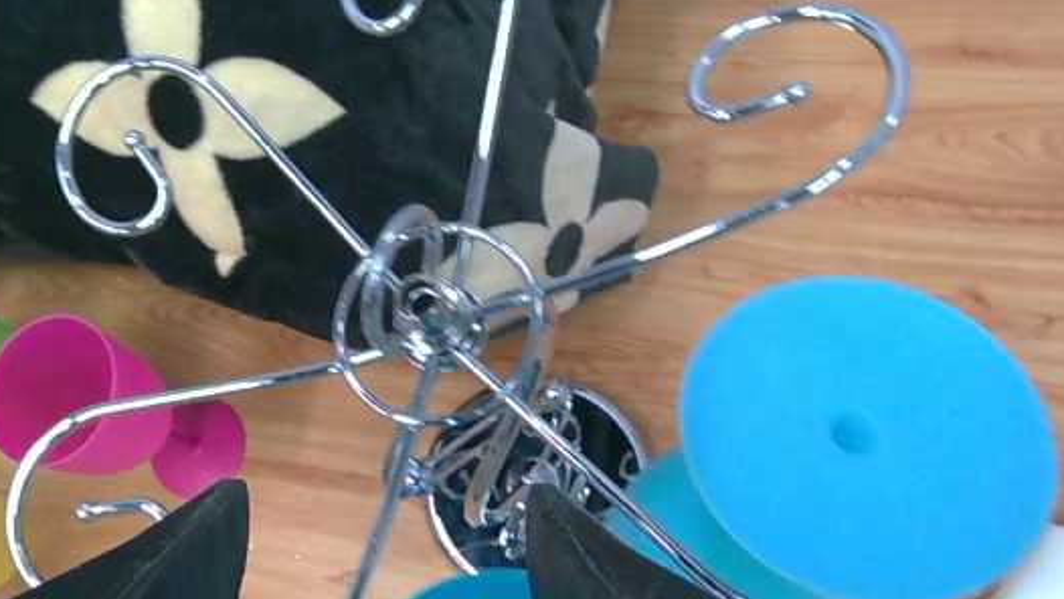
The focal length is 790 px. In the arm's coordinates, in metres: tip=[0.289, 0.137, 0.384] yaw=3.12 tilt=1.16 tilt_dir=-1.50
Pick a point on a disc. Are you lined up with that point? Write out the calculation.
Disc: at (866, 440)
Spot straight below the gripper: (538, 593)
Gap right in the picture ≈ 0.097 m
Gap up in the picture ≈ 0.015 m
Picture right, in the arm's axes = (cos(yaw), sin(yaw)) = (cos(3.12), sin(3.12)) = (-1.000, 0.022)
Picture up, in the arm's axes = (-sin(yaw), cos(yaw)) = (-0.022, -1.000)
Move = gap right · picture right + gap up · picture up = 0.097 · (-1.000, 0.022) + 0.015 · (-0.022, -1.000) = (-0.097, -0.013) m
New position = tip + move = (0.289, 0.137) + (-0.097, -0.013) = (0.192, 0.124) m
Distance to move = √((-0.097)² + (-0.013)²) = 0.098 m
Lined up (within 0.02 m)? 0.098 ≥ 0.02, so no
